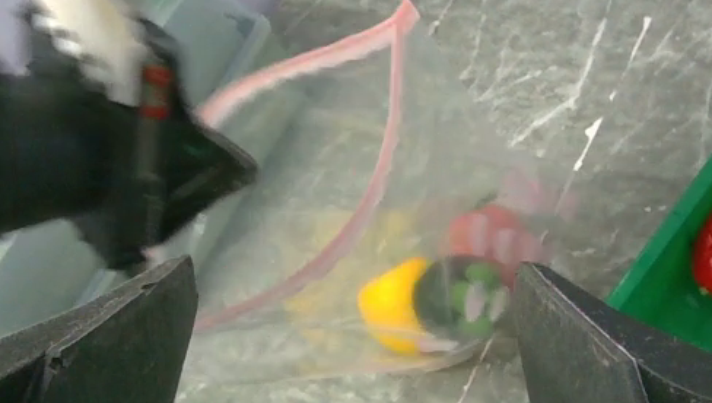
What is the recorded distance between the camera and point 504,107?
0.61m

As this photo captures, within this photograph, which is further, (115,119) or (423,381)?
(423,381)

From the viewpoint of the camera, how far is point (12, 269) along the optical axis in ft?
1.89

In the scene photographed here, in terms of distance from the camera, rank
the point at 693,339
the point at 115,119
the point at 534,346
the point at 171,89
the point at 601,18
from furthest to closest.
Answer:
the point at 601,18, the point at 693,339, the point at 171,89, the point at 115,119, the point at 534,346

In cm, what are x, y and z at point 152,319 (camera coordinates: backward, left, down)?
(-12.3, 3.9, 2.3)

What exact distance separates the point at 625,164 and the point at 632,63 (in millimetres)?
104

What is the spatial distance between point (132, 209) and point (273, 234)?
0.44m

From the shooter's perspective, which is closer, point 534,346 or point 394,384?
point 534,346

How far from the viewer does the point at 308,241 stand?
25.87 inches

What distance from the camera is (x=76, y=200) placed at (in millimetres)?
238

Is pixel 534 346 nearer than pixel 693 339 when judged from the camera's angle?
Yes

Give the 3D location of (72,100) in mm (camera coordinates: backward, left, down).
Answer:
(-230, 102, -36)

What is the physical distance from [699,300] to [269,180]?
1.503 feet

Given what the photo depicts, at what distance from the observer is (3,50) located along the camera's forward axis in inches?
27.03

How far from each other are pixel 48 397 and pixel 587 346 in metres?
0.08

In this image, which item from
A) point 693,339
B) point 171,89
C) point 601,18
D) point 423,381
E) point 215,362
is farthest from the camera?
point 215,362

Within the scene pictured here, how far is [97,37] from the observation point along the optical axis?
206 mm

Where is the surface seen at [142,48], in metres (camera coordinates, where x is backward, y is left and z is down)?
(-0.220, 0.073, -0.052)

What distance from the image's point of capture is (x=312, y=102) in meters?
0.75

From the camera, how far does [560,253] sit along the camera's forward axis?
0.52 meters

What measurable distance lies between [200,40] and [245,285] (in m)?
0.26

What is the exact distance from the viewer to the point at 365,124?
27.22 inches

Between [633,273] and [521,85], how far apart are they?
25.3 centimetres
